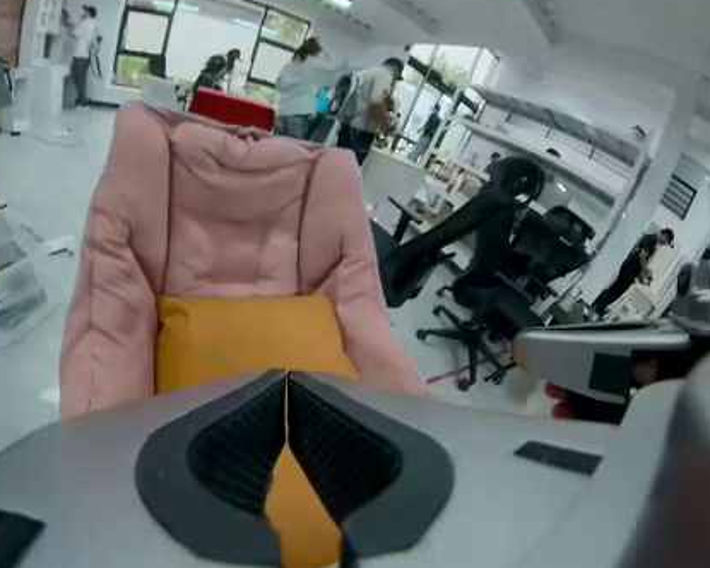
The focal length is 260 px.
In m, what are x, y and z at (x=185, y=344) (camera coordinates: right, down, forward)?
(-0.269, 0.110, 0.361)

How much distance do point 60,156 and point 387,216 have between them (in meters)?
3.47

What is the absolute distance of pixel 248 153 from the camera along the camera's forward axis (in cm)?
51.6

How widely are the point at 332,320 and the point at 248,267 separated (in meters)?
0.24

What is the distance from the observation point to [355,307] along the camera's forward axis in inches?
23.64

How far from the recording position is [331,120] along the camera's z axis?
1918mm

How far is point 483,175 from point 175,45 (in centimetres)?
509.0

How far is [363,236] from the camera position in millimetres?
650

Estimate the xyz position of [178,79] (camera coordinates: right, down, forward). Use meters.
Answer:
(-2.882, -3.558, 2.885)

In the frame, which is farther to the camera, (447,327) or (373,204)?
(373,204)

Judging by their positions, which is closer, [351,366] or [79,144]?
[351,366]

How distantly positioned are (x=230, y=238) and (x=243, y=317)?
0.22 m

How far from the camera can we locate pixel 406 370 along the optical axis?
21.08 inches

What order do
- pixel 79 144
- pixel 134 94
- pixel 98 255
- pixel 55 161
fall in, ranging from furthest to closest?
pixel 134 94, pixel 79 144, pixel 55 161, pixel 98 255

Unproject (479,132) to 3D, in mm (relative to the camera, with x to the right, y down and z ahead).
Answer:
(1471, -1598, 2563)

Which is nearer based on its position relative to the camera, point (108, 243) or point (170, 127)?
point (108, 243)

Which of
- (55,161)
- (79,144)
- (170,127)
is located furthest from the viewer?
(79,144)

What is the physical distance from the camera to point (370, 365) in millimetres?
530

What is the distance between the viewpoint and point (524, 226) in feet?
5.14

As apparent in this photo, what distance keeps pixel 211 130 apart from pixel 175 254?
11.90 inches

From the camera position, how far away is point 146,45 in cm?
220.9

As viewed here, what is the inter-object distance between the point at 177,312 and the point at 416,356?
1.34 m

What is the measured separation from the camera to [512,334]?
135.5cm
